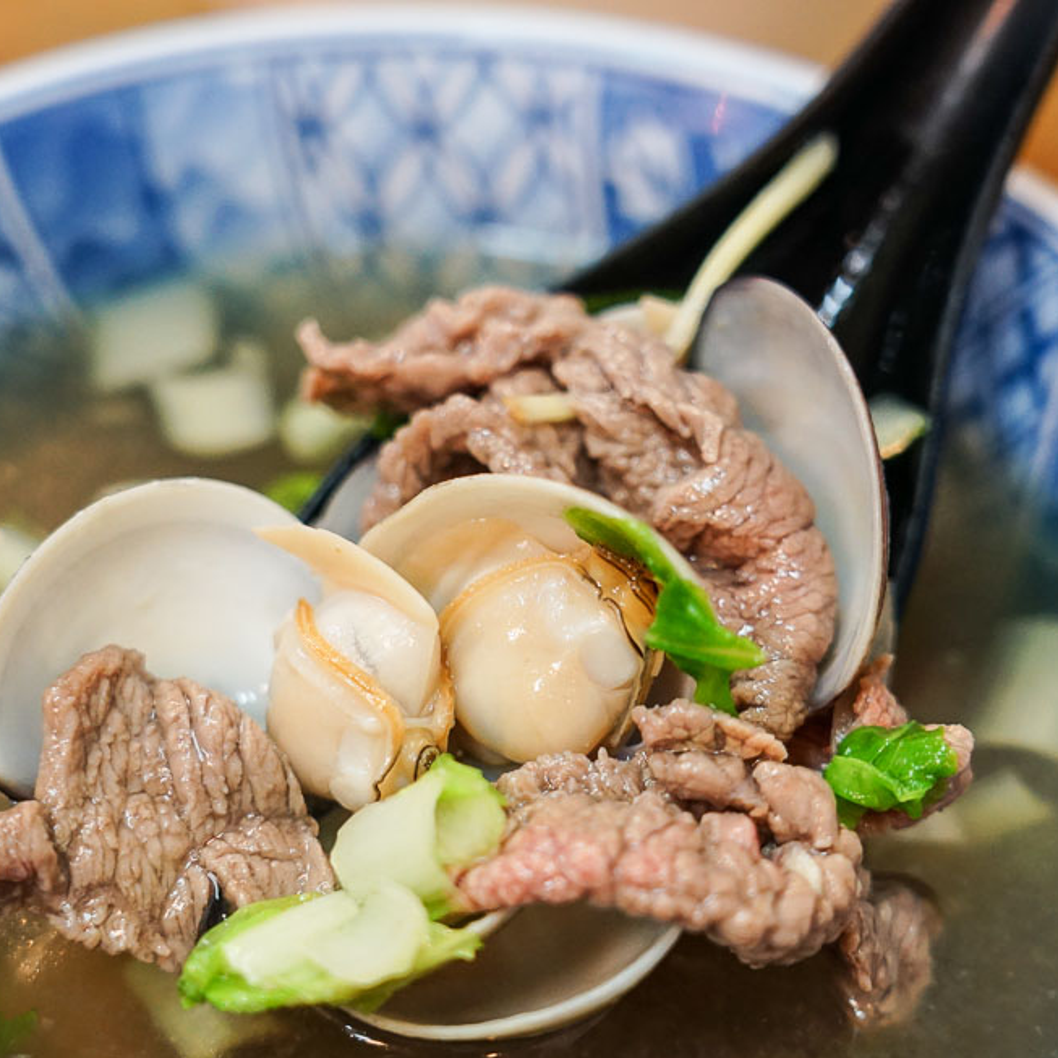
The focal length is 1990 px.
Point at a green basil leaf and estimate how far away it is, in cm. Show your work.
Pixel: (676, 608)
Endpoints: (575, 506), (733, 713)
Size in the image = √((733 − 575)² + (713 − 506)²) = 260 px
Real size ≈ 2.2 cm
Distance from the camera = focal length × real size / size in the image = 1990 × 2.2 / 260 = 16.8 cm
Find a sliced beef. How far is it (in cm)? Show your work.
Pixel: (616, 449)
Endpoints: (311, 326), (831, 600)
Size in the image = √((831 − 311)² + (600 − 326)²) = 588 px
Real size ≈ 5.4 cm
Distance from the camera = focal length × real size / size in the image = 1990 × 5.4 / 588 = 18.3 cm
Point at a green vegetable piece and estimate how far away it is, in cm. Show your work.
Pixel: (305, 937)
Endpoints: (183, 969), (473, 934)
Size in the image = √((473 − 183)² + (969 − 934)²) = 292 px
Real size ≈ 2.2 cm
Distance from the camera = focal length × real size / size in the image = 1990 × 2.2 / 292 = 15.0 cm
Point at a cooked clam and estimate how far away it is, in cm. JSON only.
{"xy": [221, 632], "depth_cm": 18.3}
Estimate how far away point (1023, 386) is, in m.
0.21
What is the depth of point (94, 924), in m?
0.17
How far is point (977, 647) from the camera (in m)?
0.20
